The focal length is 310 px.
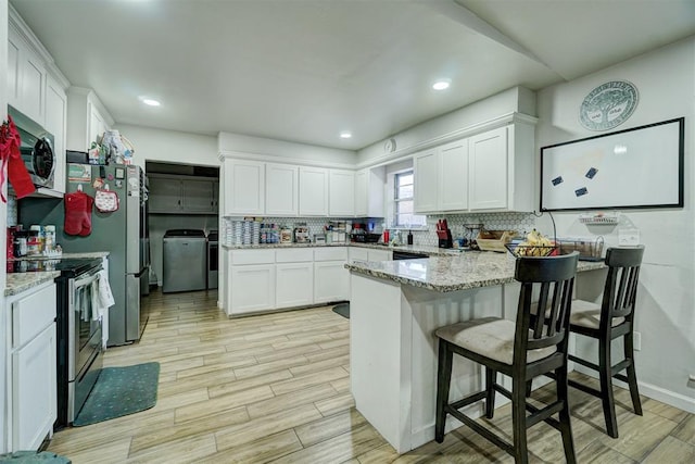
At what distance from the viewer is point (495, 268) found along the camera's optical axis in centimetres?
178

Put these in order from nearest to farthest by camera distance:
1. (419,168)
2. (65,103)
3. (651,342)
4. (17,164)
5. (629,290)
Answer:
(17,164)
(629,290)
(651,342)
(65,103)
(419,168)

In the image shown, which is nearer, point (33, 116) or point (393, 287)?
point (393, 287)

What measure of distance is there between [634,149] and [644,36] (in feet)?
2.40

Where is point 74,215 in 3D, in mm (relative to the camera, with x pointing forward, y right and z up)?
(2777, -2447, 146)

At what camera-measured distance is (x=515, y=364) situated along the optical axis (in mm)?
1291

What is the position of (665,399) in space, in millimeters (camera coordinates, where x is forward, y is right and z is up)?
(2076, 2128, -1120)

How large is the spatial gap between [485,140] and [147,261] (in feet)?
13.7

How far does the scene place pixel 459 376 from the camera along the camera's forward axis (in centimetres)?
179

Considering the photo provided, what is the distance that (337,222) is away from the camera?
17.0 ft

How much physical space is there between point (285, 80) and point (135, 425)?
2701 mm

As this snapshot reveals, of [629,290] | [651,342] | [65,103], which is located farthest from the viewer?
[65,103]

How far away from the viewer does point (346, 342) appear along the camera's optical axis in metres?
3.08

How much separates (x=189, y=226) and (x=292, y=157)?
320 cm

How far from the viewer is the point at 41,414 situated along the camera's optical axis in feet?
5.04

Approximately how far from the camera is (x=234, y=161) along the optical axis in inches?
161

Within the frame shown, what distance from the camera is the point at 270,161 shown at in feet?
14.3

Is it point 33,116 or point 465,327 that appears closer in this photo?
point 465,327

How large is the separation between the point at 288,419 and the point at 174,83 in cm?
287

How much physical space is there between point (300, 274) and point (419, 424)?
2911 mm

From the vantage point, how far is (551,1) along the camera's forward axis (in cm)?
177

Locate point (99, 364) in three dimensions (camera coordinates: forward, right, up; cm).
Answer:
(236, -189, -101)

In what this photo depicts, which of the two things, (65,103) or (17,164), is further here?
(65,103)
